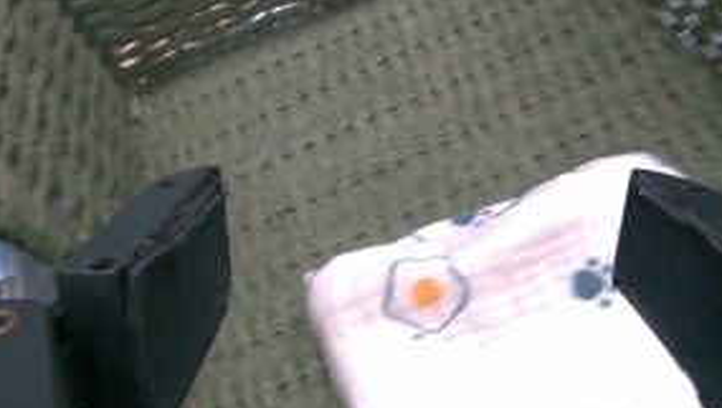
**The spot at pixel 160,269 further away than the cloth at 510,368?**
No

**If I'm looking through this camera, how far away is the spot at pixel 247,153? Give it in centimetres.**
26.2 centimetres

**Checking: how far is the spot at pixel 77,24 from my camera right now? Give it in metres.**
0.260 metres

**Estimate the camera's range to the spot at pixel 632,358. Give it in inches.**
6.5 inches

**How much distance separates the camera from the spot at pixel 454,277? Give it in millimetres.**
179 millimetres

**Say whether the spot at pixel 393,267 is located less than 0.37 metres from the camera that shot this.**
Yes

